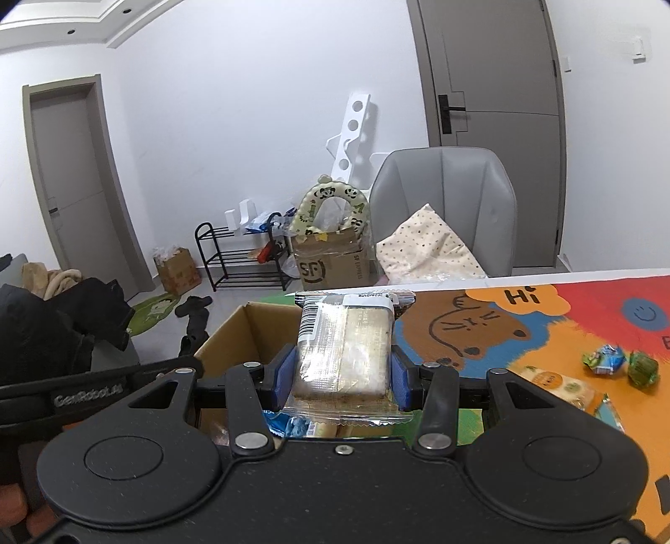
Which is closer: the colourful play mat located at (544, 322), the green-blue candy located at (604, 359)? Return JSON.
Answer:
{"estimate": "green-blue candy"}
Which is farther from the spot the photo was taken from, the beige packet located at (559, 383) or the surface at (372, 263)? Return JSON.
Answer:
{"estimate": "surface at (372, 263)"}
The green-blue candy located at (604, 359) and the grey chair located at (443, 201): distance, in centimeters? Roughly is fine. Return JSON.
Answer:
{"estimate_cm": 80}
